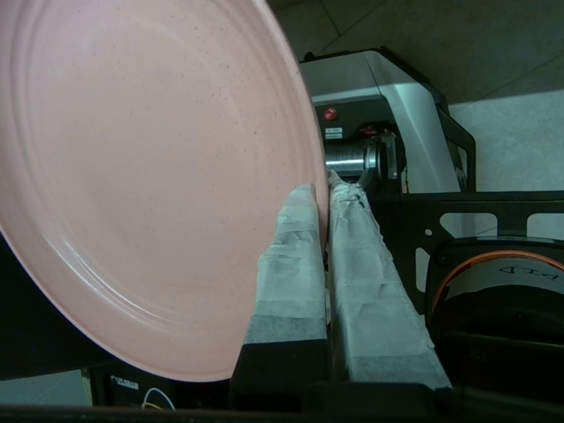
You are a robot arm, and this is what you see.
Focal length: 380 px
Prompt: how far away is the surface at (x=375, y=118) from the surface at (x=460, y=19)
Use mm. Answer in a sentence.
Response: The vector from the surface at (x=460, y=19) to the surface at (x=375, y=118) has a length of 355 millimetres.

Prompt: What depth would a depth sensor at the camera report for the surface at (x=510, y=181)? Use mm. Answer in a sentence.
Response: In camera coordinates, the surface at (x=510, y=181) has a depth of 1045 millimetres.

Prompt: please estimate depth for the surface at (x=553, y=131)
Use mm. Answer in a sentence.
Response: In this image, the depth of the surface at (x=553, y=131) is roughly 948 millimetres.

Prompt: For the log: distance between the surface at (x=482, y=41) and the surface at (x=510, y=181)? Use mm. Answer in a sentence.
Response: The distance of the surface at (x=482, y=41) from the surface at (x=510, y=181) is about 389 millimetres.

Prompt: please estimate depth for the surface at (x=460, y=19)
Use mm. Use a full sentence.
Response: The distance between the camera and the surface at (x=460, y=19) comes out to 947 millimetres.

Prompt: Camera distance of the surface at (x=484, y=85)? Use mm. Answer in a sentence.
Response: From the viewpoint of this photo, the surface at (x=484, y=85) is 984 millimetres away.

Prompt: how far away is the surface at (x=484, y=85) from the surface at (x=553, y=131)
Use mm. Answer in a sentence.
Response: The distance separating the surface at (x=553, y=131) and the surface at (x=484, y=85) is roughly 211 millimetres.

